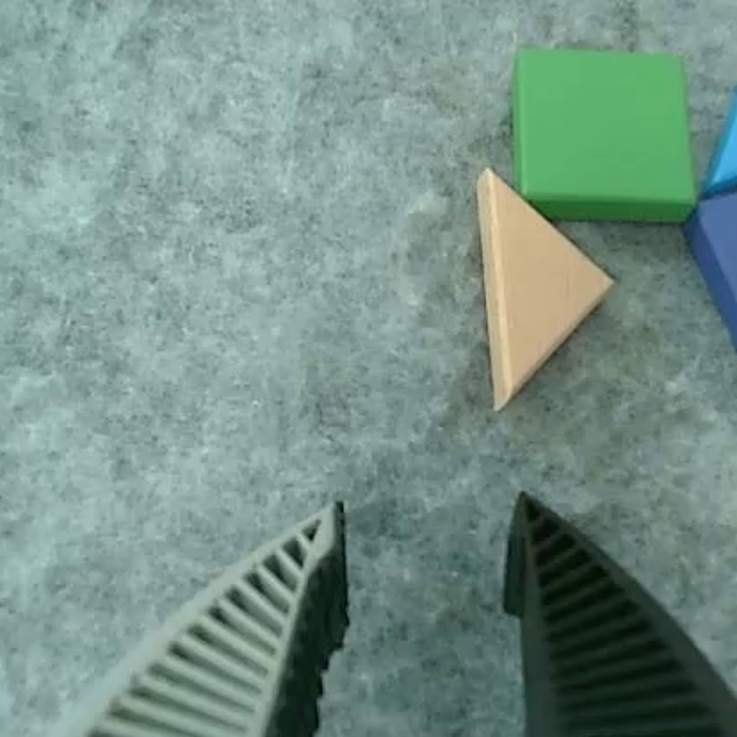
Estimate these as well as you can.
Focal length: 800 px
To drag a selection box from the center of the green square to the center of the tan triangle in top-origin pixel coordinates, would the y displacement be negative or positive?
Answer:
Positive.
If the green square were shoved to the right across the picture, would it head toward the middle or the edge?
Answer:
The edge.
